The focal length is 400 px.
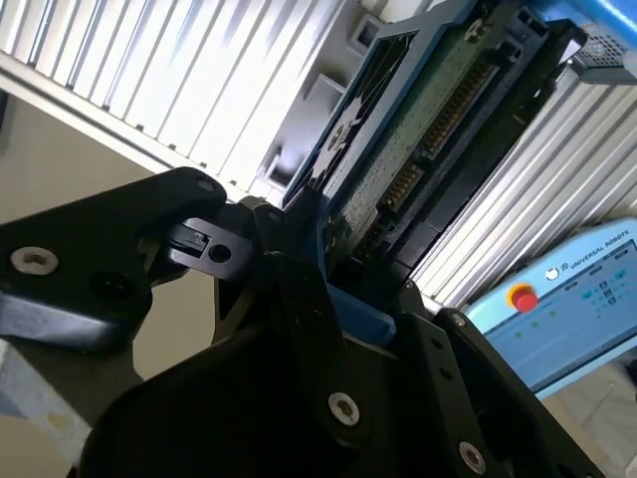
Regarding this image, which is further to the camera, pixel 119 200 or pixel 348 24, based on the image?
pixel 348 24

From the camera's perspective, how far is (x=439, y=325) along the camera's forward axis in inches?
4.73

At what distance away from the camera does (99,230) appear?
8.0 cm

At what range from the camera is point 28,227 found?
0.07 m

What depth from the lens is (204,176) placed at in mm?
116

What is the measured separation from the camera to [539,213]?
511mm

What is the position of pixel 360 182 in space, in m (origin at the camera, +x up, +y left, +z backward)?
(0.018, -0.015, -0.132)

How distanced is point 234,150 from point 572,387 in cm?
96.2

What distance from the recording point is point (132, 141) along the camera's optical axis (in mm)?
463

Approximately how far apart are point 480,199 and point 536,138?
96 millimetres

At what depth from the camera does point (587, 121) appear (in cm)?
46.6

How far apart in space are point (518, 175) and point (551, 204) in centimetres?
6.6

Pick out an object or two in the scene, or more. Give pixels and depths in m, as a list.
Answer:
- disk [418,130]: 0.114 m

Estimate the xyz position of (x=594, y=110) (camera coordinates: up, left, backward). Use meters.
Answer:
(0.150, -0.328, -0.461)

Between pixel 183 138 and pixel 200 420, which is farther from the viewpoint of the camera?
pixel 183 138

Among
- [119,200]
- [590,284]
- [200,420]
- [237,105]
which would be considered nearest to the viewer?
[200,420]

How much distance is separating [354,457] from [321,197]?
10.0 centimetres

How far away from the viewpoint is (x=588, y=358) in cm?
57.2
